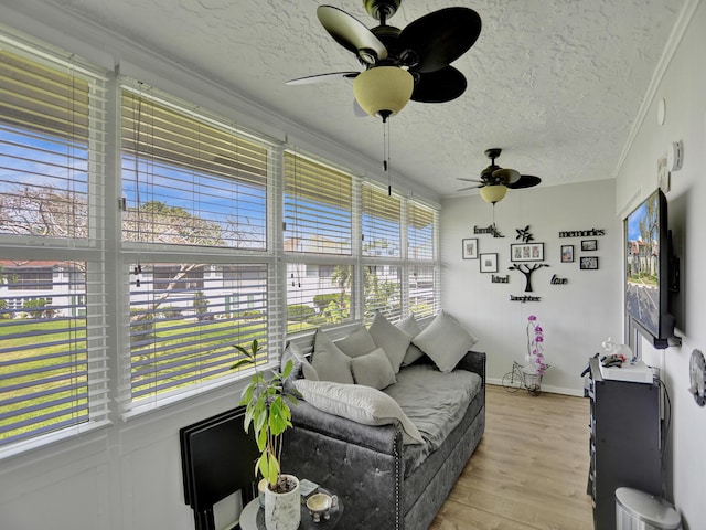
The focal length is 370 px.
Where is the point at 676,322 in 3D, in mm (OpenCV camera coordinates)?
(1559, 279, 1776)

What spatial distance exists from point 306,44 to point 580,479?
3443 mm

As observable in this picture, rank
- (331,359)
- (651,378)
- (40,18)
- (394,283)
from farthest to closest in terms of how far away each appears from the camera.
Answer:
(394,283) > (331,359) > (651,378) > (40,18)

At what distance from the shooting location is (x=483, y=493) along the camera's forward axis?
8.57ft

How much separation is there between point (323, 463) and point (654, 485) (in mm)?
1753

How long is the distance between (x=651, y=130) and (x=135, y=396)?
3382 millimetres

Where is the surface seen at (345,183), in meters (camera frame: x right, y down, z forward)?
(-0.07, -0.76, 3.45)

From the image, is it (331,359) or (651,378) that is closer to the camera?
(651,378)

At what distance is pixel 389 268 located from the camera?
418cm

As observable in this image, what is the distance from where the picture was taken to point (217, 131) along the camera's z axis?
7.42 feet

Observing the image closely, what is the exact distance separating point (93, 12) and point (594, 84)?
2624mm

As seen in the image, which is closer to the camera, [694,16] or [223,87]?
[694,16]

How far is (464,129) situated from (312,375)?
2170 millimetres

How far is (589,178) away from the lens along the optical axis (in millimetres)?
4484

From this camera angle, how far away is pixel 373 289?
386cm

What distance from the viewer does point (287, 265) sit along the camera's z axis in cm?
274

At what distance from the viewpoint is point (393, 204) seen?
14.0ft

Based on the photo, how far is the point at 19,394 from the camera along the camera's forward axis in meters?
1.45

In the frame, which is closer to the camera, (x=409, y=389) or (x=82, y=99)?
(x=82, y=99)

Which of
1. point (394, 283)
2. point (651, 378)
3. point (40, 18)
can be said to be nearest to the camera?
point (40, 18)

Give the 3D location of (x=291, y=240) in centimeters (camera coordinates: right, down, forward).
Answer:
(-46, -19, 279)

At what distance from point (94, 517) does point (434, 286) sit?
4.45 meters

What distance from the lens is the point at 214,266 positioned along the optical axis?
2.21 metres
